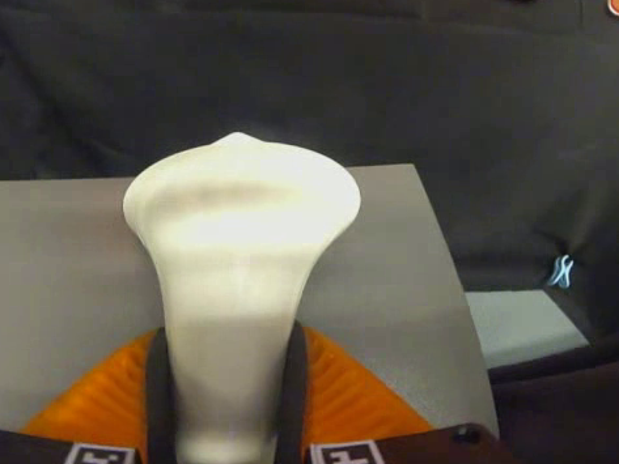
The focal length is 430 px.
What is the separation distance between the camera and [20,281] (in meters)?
0.18

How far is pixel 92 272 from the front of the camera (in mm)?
193

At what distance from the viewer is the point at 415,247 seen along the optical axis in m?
0.24

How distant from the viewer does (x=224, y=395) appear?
0.391ft

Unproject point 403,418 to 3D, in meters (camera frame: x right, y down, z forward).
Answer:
(0.026, 0.055, 0.098)

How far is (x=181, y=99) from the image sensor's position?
0.65 meters

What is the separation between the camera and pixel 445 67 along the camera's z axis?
1.999ft

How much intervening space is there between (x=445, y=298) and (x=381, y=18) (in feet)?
1.59

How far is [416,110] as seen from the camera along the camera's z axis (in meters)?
0.70

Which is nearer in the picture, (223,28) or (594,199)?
(223,28)

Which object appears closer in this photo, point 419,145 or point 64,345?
point 64,345

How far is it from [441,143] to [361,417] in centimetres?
75.3

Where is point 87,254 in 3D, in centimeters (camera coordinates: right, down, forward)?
(-11.2, 1.6, 19.9)

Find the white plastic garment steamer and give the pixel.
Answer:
(234, 293)

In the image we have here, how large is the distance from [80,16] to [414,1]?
1.596 ft

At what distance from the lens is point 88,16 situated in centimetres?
47.8

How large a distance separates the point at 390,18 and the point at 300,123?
0.26 m
